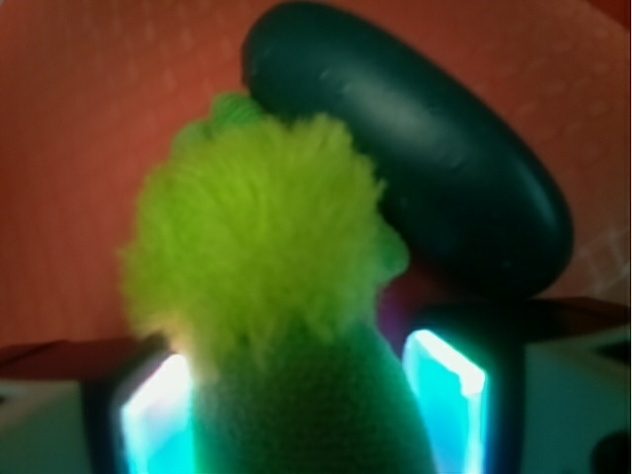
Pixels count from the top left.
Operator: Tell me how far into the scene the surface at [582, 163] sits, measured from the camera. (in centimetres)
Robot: Looks like 6.8 cm.
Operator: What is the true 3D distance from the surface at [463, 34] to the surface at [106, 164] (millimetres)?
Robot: I'd say 95 mm.
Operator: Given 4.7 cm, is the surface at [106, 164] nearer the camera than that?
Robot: No.
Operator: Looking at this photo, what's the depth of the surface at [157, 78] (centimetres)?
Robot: About 8.3 cm from the camera.
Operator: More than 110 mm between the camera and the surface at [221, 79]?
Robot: No.
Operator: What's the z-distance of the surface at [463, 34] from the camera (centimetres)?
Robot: Roughly 7.4 cm from the viewpoint.
